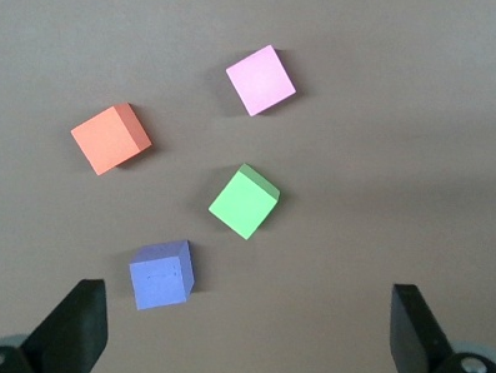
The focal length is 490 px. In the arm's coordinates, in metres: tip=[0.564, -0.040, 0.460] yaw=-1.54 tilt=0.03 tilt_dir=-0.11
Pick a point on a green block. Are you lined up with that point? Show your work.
Green block: at (246, 200)
Spot straight below the gripper: (271, 151)
Gap right in the picture ≈ -0.030 m
Gap up in the picture ≈ -0.052 m
Picture right, in the arm's axes = (cos(yaw), sin(yaw)) = (cos(-1.54), sin(-1.54)) = (0.031, -1.000)
Picture up, in the arm's axes = (-sin(yaw), cos(yaw)) = (1.000, 0.031)
Move = gap right · picture right + gap up · picture up = -0.030 · (0.031, -1.000) + (-0.052) · (1.000, 0.031) = (-0.053, 0.028) m
Goal = tip + move = (0.564, -0.040) + (-0.053, 0.028) = (0.511, -0.012) m
Distance to move = √((-0.053)² + 0.028²) = 0.060 m
Lined up (within 0.02 m)? 0.060 ≥ 0.02, so no
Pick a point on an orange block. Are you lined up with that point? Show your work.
Orange block: at (110, 138)
Spot straight below the gripper: (271, 151)
Gap right in the picture ≈ -0.188 m
Gap up in the picture ≈ 0.027 m
Picture right, in the arm's axes = (cos(yaw), sin(yaw)) = (cos(-1.54), sin(-1.54)) = (0.031, -1.000)
Picture up, in the arm's axes = (-sin(yaw), cos(yaw)) = (1.000, 0.031)
Move = gap right · picture right + gap up · picture up = -0.188 · (0.031, -1.000) + 0.027 · (1.000, 0.031) = (0.021, 0.189) m
Goal = tip + move = (0.564, -0.040) + (0.021, 0.189) = (0.585, 0.149) m
Distance to move = √(0.021² + 0.189²) = 0.190 m
Lined up (within 0.02 m)? 0.190 ≥ 0.02, so no
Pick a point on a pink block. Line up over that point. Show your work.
Pink block: at (260, 79)
Spot straight below the gripper: (271, 151)
Gap right in the picture ≈ -0.009 m
Gap up in the picture ≈ 0.091 m
Picture right, in the arm's axes = (cos(yaw), sin(yaw)) = (cos(-1.54), sin(-1.54)) = (0.031, -1.000)
Picture up, in the arm's axes = (-sin(yaw), cos(yaw)) = (1.000, 0.031)
Move = gap right · picture right + gap up · picture up = -0.009 · (0.031, -1.000) + 0.091 · (1.000, 0.031) = (0.091, 0.012) m
Goal = tip + move = (0.564, -0.040) + (0.091, 0.012) = (0.655, -0.028) m
Distance to move = √(0.091² + 0.012²) = 0.092 m
Lined up to begin with (within 0.02 m)? 0.092 ≥ 0.02, so no
